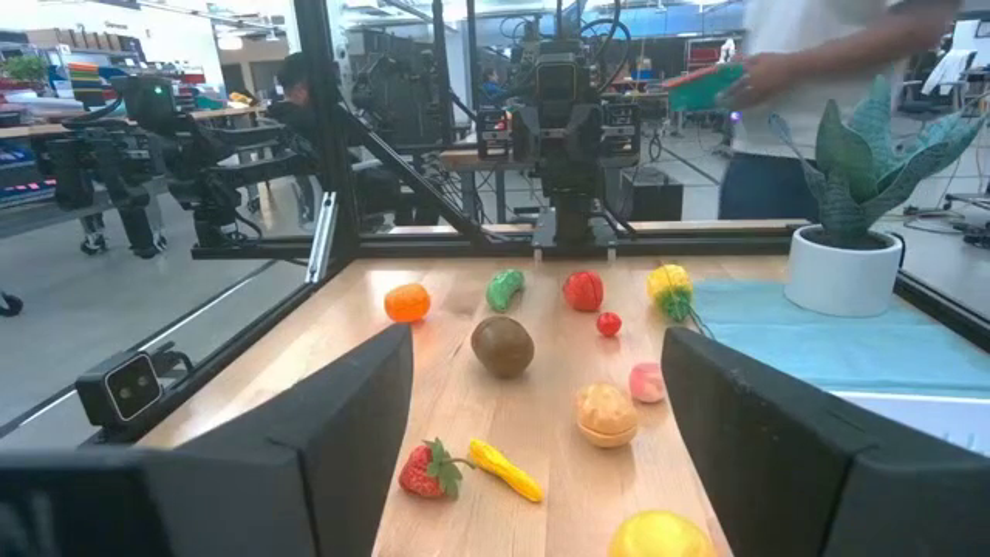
Prompt: If a robot sorting these two by position mixed up its rule and ordered them left-to-right instead of right-to-left, which comes first, the yellow lemon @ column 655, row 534 or the produce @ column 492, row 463?
Response: The produce

Prompt: If a robot used the produce's position as its estimate of where the yellow lemon is, which way would that estimate be off in the image, right or left?
Response: Left

